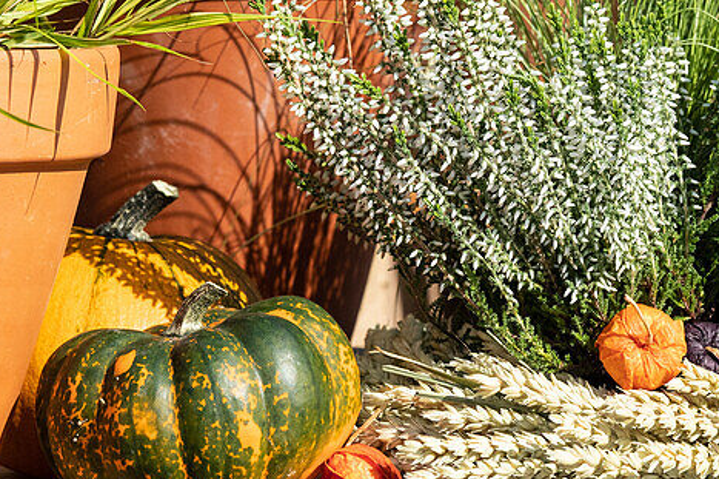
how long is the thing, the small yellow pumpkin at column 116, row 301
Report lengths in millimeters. 133 mm.
